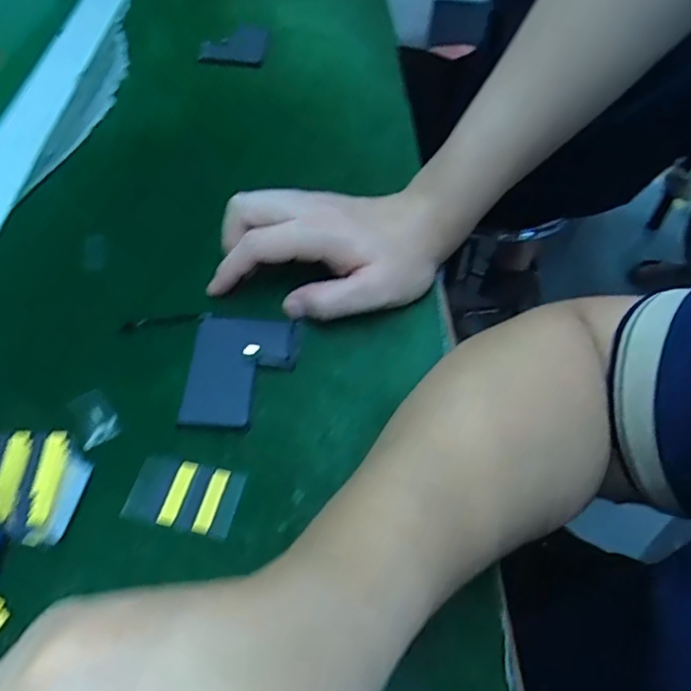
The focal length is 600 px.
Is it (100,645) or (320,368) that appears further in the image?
(320,368)

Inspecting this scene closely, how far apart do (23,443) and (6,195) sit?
8.77 inches

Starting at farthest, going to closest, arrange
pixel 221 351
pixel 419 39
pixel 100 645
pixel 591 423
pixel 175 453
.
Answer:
pixel 419 39 > pixel 221 351 > pixel 175 453 > pixel 591 423 > pixel 100 645

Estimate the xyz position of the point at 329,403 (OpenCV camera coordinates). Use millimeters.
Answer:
(-9, 32, 328)

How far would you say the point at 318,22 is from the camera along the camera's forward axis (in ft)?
2.121

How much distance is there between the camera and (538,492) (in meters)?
0.240

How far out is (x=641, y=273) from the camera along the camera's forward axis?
5.592ft

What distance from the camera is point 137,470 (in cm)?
29.0

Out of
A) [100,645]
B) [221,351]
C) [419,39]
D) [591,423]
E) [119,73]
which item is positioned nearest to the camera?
[100,645]

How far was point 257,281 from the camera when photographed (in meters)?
0.375

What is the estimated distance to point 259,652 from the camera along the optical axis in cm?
13.0

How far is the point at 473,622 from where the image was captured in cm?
26.1

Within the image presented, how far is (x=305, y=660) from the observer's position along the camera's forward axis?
133 mm

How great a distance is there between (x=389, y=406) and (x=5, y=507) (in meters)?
0.192

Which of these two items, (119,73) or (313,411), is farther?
(119,73)

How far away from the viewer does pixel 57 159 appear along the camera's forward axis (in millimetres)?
449

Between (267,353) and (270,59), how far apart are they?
0.371 meters

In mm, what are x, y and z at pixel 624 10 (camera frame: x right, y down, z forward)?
(138, -166, 296)

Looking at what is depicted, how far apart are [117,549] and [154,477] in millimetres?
38

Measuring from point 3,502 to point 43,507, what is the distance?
0.018 meters

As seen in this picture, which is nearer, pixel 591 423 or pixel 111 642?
pixel 111 642

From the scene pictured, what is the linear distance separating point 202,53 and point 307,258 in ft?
1.099

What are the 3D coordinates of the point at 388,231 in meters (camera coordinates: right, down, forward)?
(0.026, -0.070, 0.364)
